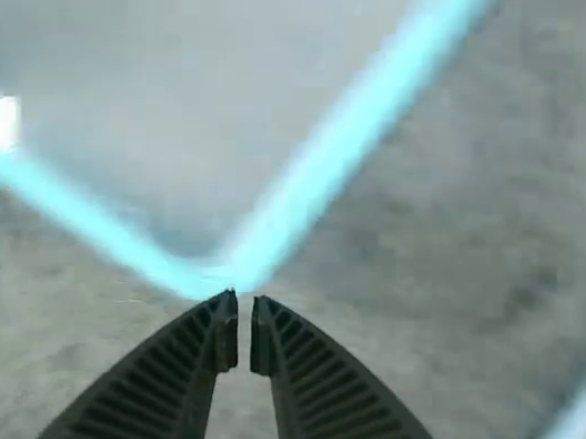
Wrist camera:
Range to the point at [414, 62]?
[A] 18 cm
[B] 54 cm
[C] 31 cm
A
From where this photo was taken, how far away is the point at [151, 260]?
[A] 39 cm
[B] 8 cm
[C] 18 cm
C
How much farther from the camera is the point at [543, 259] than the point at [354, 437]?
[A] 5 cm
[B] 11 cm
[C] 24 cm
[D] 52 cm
B
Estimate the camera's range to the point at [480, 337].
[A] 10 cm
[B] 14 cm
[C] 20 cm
C
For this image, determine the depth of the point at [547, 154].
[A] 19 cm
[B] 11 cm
A
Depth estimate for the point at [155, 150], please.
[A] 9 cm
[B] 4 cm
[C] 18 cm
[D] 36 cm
C
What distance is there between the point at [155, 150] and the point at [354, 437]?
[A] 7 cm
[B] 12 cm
B
